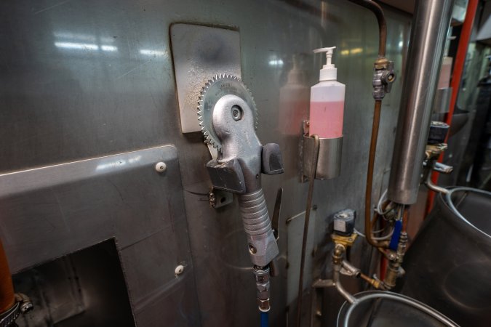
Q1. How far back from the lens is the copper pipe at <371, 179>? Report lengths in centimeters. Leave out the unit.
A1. 72.7

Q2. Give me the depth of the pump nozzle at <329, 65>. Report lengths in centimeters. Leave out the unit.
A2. 56.2

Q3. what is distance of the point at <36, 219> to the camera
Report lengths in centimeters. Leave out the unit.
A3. 34.1

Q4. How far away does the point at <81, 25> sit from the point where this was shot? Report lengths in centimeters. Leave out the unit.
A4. 34.9

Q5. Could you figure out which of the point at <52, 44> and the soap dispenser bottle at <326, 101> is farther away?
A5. soap dispenser bottle at <326, 101>

